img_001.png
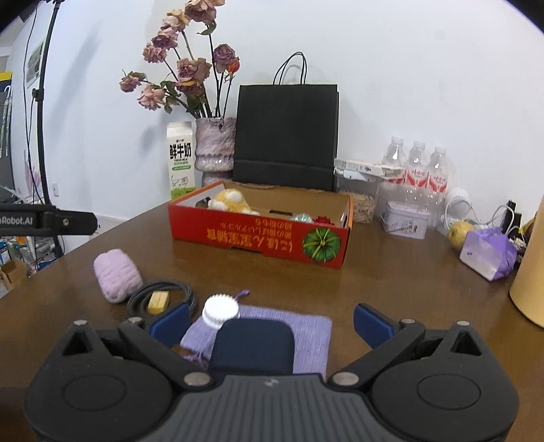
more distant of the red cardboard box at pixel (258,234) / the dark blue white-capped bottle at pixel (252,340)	The red cardboard box
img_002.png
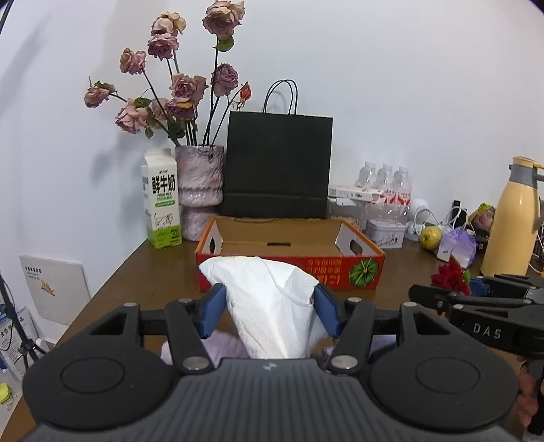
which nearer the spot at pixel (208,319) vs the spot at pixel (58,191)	The spot at pixel (208,319)
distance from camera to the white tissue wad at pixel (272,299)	0.14 meters
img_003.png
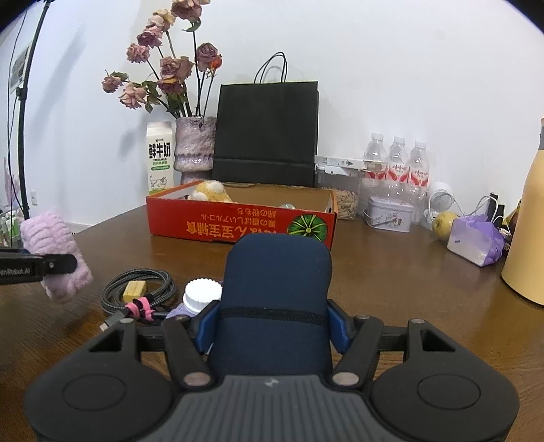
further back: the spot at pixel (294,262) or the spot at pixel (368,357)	The spot at pixel (294,262)
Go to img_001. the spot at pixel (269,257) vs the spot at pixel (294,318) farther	The spot at pixel (269,257)
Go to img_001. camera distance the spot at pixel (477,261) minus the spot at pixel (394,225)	-0.15 meters
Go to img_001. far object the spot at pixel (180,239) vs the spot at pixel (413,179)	The spot at pixel (413,179)
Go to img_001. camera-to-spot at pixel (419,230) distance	0.51 meters
